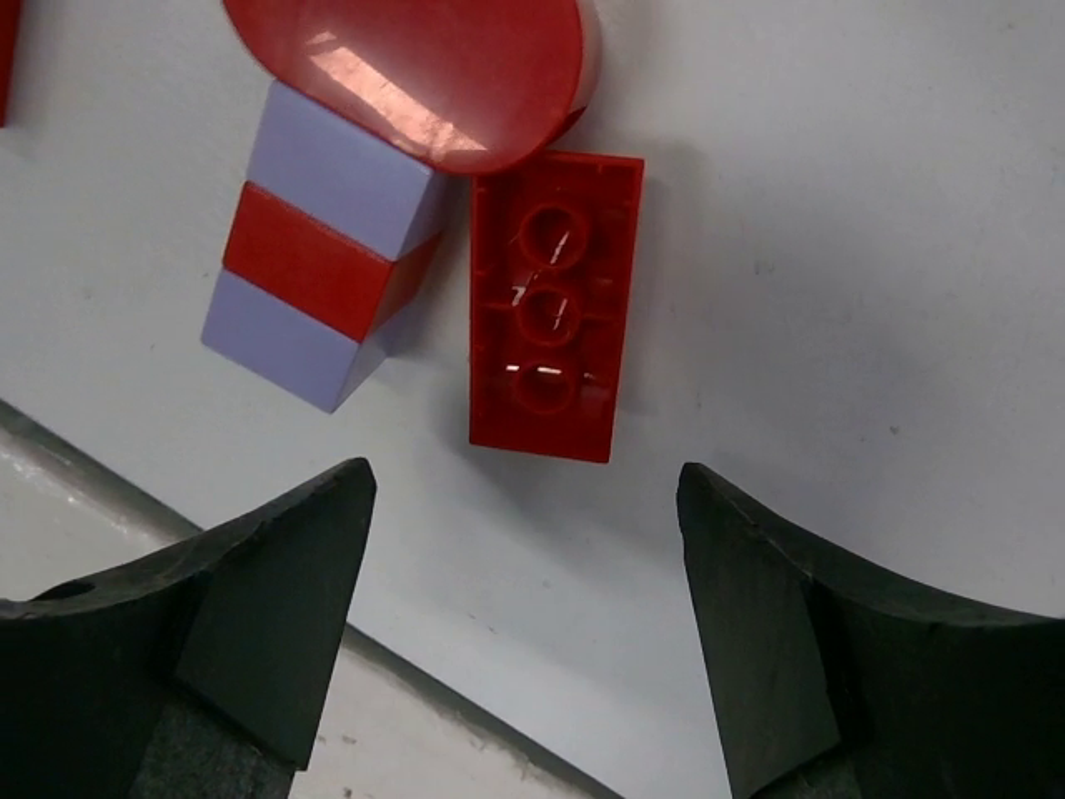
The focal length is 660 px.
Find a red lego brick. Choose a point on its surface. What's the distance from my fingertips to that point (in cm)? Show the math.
Where the fingertips would meet: pixel (522, 477), depth ≈ 14.9 cm
Red lego brick: pixel (556, 220), depth ≈ 12.5 cm
Forward = object depth − fingertip depth = 12.5 − 14.9 = -2.4 cm
Right of the fingertips ≈ 0.7 cm
Down from the fingertips ≈ -5.2 cm
Straight-line distance = √(forward² + right² + down²) = √((-2.4)² + 0.7² + (-5.2)²) = 5.8 cm
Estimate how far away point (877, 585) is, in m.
0.080
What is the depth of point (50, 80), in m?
0.150
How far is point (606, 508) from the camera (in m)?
0.176
